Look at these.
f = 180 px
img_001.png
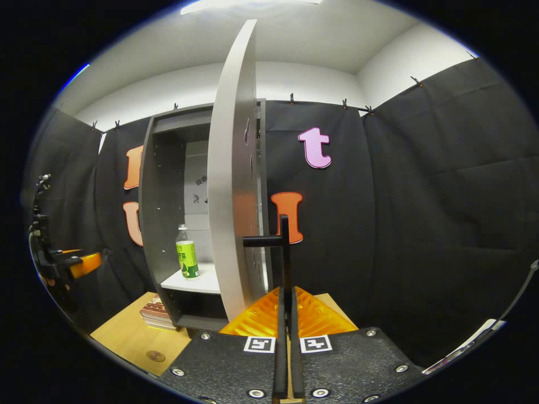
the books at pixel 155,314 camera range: 46 cm
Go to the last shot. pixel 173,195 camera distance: 61 cm
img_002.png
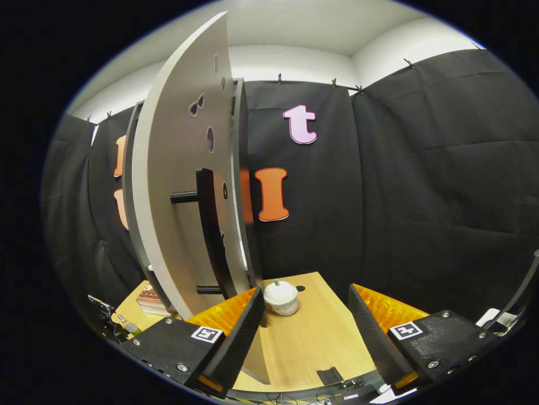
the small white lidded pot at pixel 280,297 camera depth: 58 cm
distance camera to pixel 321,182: 100 cm
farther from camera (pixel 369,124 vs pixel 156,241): Pixel 369,124
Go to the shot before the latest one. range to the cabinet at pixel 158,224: 49 cm
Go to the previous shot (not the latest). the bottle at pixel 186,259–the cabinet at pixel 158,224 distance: 16 cm
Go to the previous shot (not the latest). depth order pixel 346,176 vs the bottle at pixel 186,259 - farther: Pixel 346,176
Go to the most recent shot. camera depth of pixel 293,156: 99 cm
